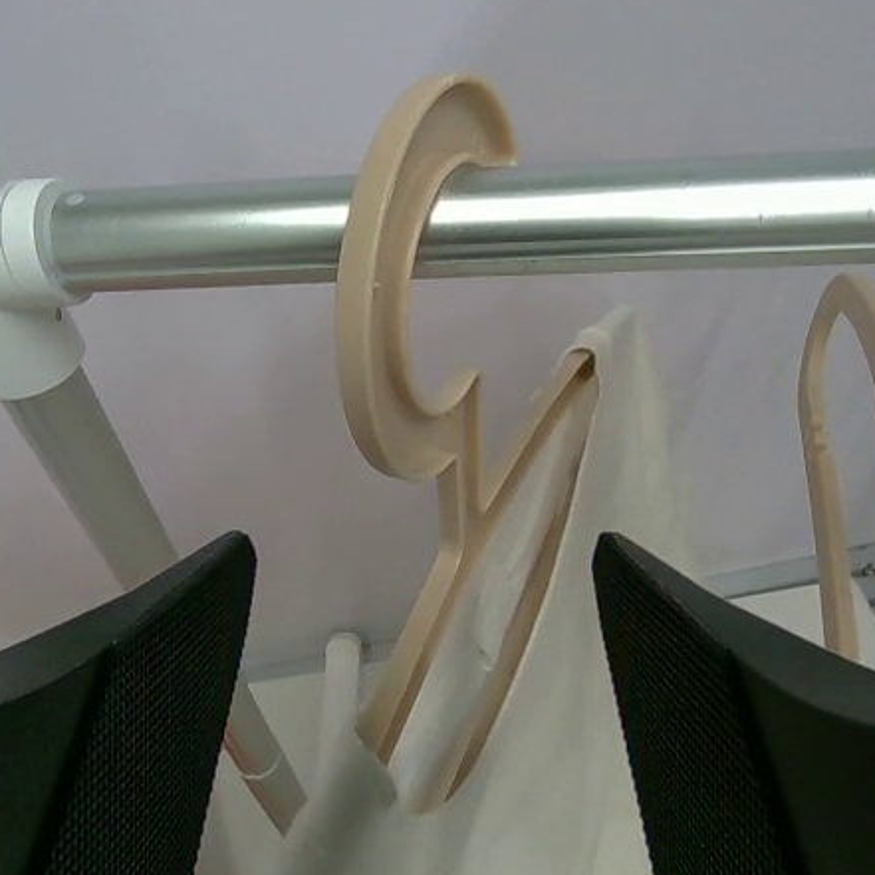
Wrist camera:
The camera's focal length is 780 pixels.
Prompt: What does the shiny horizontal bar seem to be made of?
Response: It seems to be made of metal.

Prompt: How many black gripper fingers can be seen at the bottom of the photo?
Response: There are two black gripper fingers.

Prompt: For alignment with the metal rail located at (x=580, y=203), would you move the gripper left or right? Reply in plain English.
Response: My answer: right.

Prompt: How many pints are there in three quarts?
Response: There are six pints in three quarts.

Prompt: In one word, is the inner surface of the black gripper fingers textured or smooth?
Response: Textured

